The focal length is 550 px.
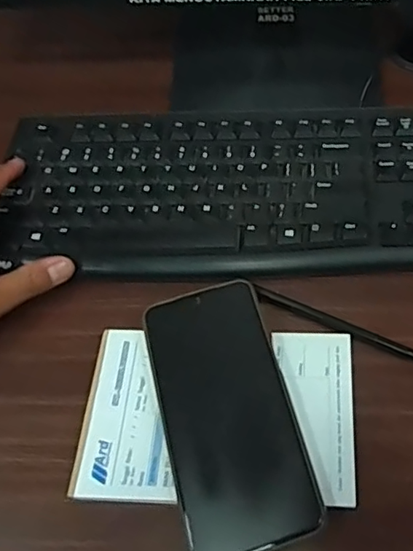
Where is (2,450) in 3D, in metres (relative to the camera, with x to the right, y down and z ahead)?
(-0.124, 0.109, 0.376)

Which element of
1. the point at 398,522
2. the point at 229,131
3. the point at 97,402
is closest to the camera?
the point at 398,522

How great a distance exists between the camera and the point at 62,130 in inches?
18.58

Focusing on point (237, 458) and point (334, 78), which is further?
point (334, 78)

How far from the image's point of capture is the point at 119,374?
37.8 centimetres

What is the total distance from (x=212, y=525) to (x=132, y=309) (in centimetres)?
15.4

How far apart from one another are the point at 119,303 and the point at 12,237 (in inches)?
3.93

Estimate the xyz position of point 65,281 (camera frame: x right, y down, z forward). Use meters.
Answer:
(-0.097, 0.003, 0.413)

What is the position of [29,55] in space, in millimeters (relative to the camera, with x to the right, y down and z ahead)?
(-175, -225, 582)

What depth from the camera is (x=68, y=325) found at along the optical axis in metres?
0.407

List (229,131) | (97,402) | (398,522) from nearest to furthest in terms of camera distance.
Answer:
(398,522) < (97,402) < (229,131)

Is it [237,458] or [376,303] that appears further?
[376,303]

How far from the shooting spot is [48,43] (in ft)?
1.880

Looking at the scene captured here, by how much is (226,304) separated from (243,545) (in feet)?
0.468

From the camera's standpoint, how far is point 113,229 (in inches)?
16.65

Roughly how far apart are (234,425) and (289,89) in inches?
11.21

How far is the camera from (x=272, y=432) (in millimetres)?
335

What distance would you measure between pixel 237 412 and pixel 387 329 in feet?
0.385

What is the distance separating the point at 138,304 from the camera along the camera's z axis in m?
0.404

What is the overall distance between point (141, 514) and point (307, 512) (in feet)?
0.325

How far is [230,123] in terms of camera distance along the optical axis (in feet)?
1.482

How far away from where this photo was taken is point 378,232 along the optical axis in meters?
0.385
